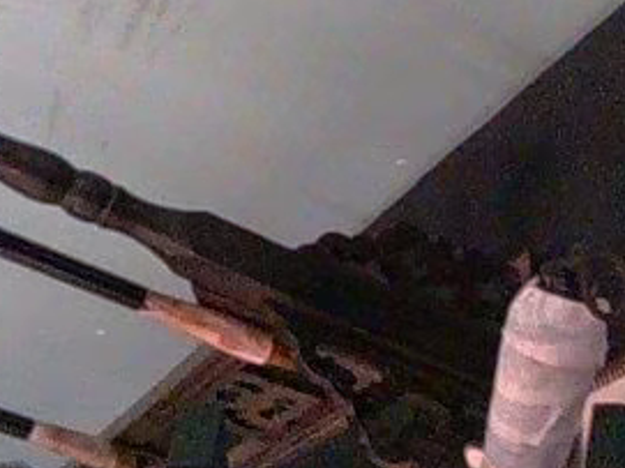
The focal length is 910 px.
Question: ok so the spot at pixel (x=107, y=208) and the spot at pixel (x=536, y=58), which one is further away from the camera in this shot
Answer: spot at pixel (x=536, y=58)

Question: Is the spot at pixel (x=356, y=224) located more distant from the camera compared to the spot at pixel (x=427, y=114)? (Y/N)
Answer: Y

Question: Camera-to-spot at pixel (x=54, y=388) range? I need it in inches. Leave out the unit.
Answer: 29.2

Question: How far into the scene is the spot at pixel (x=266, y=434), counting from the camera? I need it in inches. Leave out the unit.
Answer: 13.3

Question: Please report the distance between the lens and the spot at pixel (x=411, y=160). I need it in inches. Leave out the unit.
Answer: 18.0

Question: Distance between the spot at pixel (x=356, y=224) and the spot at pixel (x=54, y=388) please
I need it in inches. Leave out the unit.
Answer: 13.7

